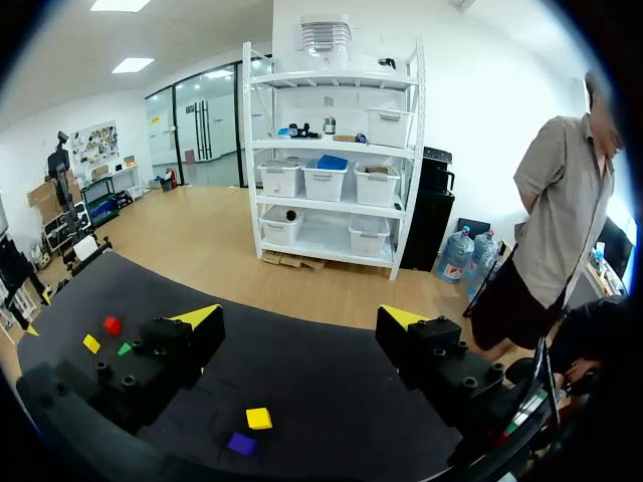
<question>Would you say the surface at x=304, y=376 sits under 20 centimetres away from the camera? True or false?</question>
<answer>false</answer>
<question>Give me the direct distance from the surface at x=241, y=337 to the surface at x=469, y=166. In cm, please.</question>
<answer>205.0</answer>
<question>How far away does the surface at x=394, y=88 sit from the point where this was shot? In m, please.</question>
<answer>1.247</answer>
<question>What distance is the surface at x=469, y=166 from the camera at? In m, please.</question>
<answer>1.409</answer>
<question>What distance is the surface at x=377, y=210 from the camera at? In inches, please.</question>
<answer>52.9</answer>
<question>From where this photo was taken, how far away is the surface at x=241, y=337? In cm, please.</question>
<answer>36.4</answer>
